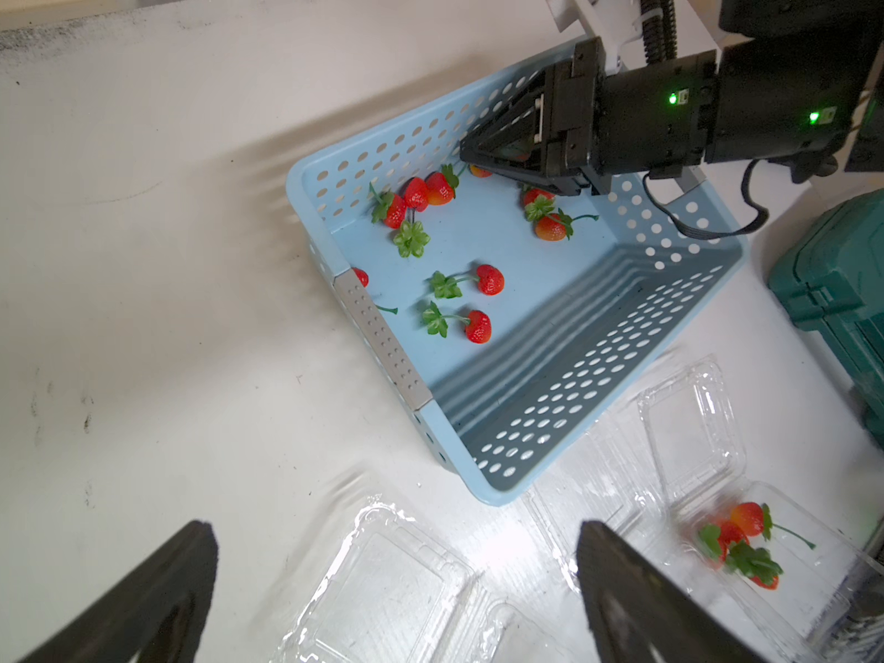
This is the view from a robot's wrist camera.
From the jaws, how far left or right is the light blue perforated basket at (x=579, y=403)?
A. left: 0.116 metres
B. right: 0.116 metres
B
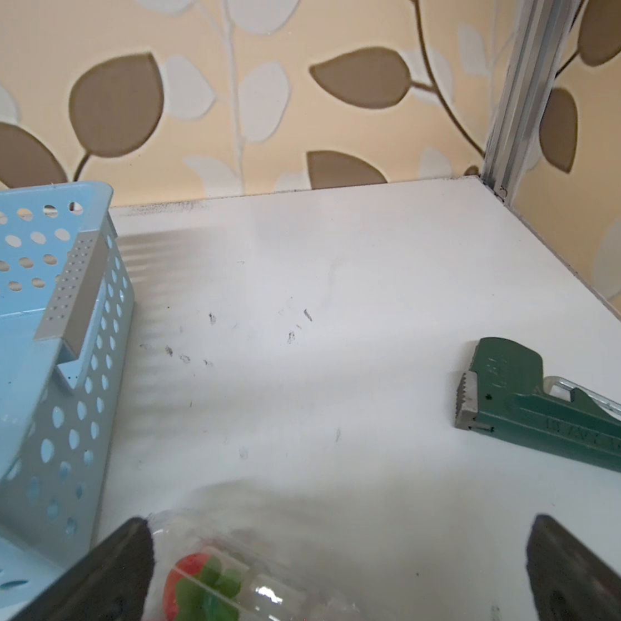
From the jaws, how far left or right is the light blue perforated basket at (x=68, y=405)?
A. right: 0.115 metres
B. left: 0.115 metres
B
